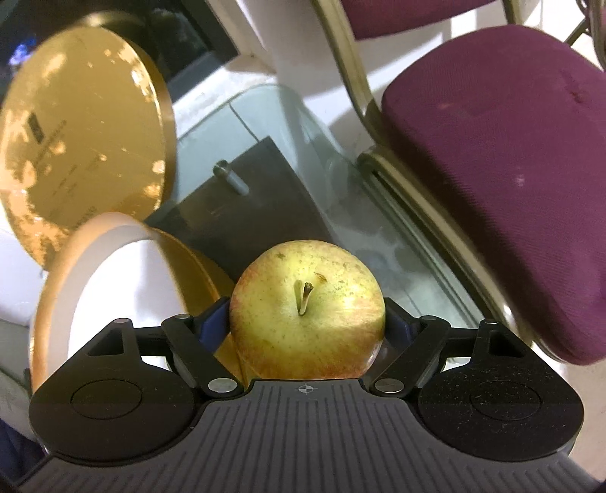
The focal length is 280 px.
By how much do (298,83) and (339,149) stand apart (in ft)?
0.55

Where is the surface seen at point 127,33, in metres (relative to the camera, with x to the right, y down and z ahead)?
(-0.293, -0.337, 0.286)

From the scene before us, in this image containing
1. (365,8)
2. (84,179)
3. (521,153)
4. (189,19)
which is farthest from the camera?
(189,19)

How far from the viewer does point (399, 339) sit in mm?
104

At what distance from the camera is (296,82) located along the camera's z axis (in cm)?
38.8

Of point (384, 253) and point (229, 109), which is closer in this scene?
point (384, 253)

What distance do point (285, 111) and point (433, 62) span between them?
20.7 centimetres

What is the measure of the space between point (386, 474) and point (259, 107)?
423 mm

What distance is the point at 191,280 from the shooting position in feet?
0.59

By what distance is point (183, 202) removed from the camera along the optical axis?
1.266ft

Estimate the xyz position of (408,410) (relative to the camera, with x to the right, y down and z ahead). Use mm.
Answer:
(20, 34, 49)

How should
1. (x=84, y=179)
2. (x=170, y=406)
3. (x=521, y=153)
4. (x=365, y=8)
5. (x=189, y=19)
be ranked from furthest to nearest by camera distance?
1. (x=189, y=19)
2. (x=84, y=179)
3. (x=365, y=8)
4. (x=521, y=153)
5. (x=170, y=406)

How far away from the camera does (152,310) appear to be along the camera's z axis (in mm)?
248

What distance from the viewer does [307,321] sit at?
105mm

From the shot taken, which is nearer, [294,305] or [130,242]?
[294,305]

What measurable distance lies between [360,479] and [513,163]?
10.35 inches

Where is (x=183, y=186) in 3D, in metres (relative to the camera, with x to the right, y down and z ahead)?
(-0.191, -0.085, 0.389)

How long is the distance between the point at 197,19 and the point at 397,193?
41.0 centimetres

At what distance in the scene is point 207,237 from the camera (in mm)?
354

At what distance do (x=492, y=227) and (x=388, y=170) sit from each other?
0.13 metres

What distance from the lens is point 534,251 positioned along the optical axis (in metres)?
0.17

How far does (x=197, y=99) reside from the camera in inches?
16.37

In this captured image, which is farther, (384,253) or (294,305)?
(384,253)
